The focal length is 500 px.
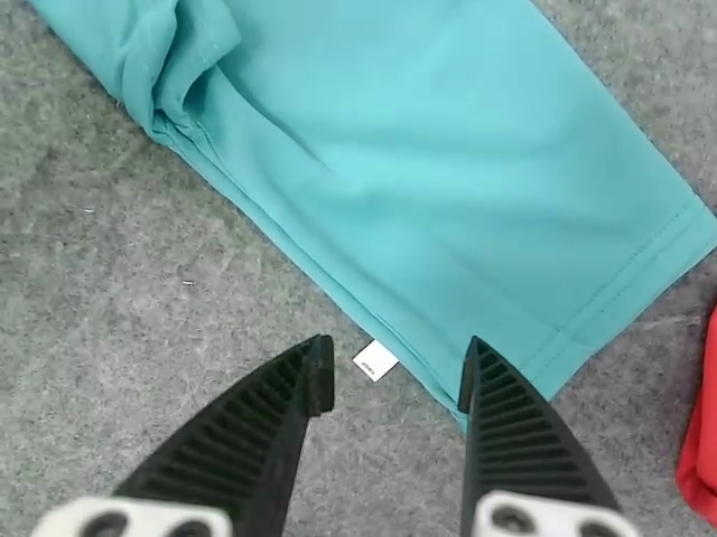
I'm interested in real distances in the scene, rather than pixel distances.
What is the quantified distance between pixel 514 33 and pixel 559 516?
0.192m

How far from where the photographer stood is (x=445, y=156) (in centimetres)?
21.0

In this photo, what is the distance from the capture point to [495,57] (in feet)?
0.686

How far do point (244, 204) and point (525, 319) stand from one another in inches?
5.05

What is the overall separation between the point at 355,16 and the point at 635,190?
0.141 m

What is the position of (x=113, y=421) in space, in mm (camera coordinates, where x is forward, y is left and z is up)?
(211, 106, -63)

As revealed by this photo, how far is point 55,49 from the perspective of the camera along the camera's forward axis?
192mm

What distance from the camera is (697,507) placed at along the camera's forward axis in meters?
0.217

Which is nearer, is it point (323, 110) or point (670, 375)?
point (323, 110)

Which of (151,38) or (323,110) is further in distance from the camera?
(323,110)

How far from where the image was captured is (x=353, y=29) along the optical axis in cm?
20.1

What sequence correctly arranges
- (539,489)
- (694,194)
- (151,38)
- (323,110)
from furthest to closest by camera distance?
1. (694,194)
2. (323,110)
3. (151,38)
4. (539,489)

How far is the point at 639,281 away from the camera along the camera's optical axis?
223 millimetres

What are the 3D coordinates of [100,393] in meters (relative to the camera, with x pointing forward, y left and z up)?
(0.209, 0.111, -0.051)

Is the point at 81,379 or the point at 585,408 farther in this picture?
the point at 585,408

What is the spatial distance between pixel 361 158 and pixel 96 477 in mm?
173

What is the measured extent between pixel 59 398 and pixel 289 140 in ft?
0.463

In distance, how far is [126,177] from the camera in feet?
0.657

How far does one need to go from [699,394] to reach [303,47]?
235mm

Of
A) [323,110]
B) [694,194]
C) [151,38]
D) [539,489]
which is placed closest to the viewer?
[539,489]

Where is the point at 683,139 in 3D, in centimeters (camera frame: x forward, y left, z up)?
(22.5, -14.0, 5.8)

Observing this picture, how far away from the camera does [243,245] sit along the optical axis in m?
0.208

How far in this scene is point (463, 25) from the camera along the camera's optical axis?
20.6 centimetres
